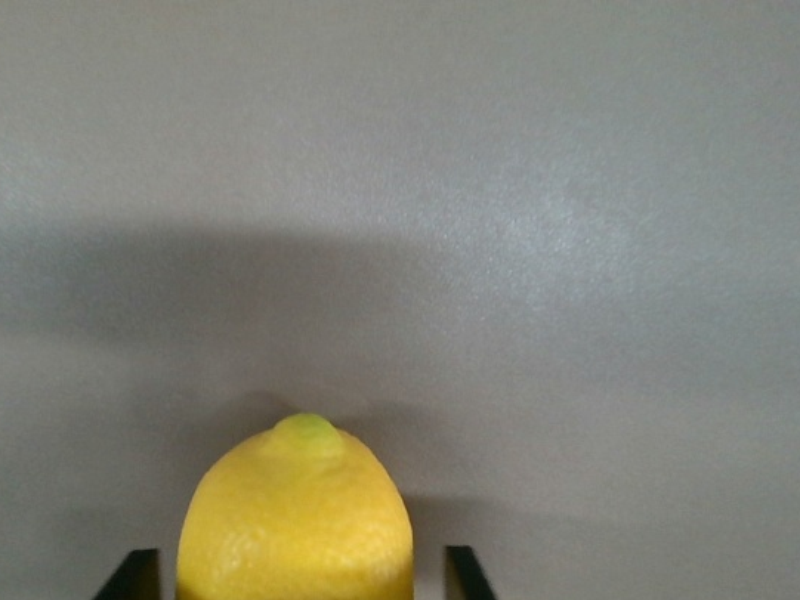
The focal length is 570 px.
How far is the lemon near (295, 597) from me, looking through this camera in millimeters?
119 mm from the camera.

